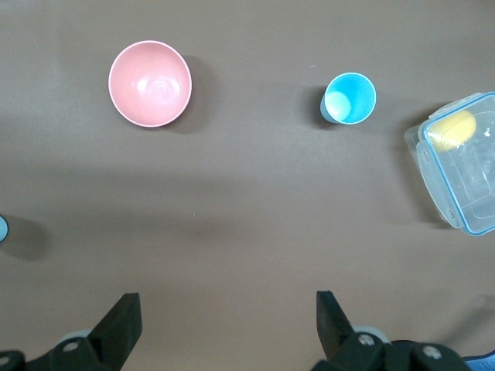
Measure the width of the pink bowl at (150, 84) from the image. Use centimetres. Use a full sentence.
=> The width of the pink bowl at (150, 84) is 12.8 cm.
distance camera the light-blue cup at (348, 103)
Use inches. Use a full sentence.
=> From the lens, the light-blue cup at (348, 103) is about 20.3 in away.
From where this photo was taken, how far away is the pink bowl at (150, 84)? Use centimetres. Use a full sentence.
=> From the viewpoint of this photo, the pink bowl at (150, 84) is 51.4 cm away.
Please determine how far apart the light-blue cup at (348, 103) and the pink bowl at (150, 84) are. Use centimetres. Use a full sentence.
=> The straight-line distance between the light-blue cup at (348, 103) and the pink bowl at (150, 84) is 34.3 cm.
